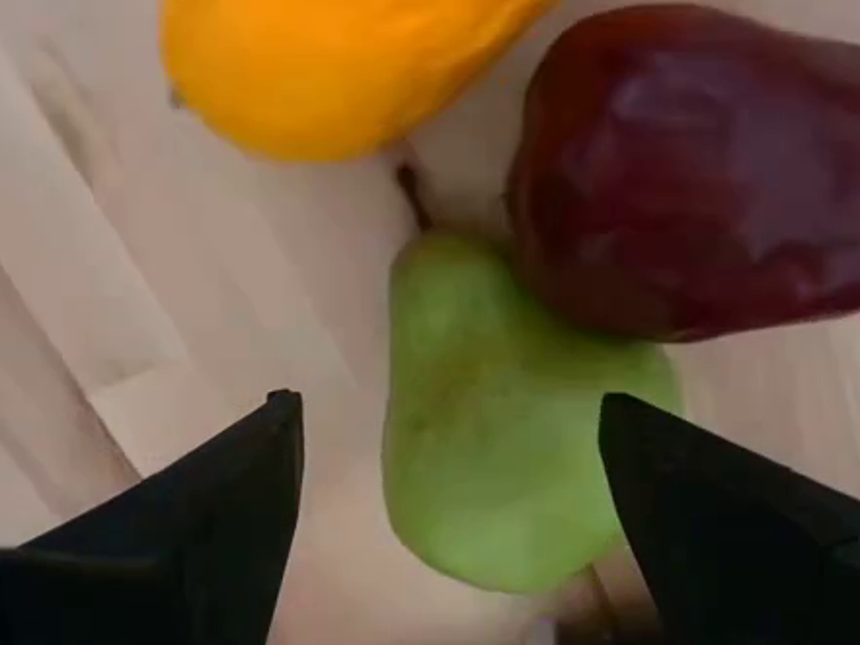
[request] Tell me the up/down offset of the dark red fruit near (734,164) relative to the end effector's line of sight in the wrist image. Answer in a sentence.
[reply] Relative to where the jaws point in the wrist view, the dark red fruit near (734,164) is 4.1 centimetres up.
[request] What direction, left or right, puts the gripper in line with the dark red fruit near (734,164)? Answer in a sentence.
[reply] The dark red fruit near (734,164) is positioned to the gripper's right.
[request] So how far away from us is the dark red fruit near (734,164) in this picture? Answer in a sentence.
[reply] Along the camera's viewing axis, the dark red fruit near (734,164) is 10.8 centimetres out.
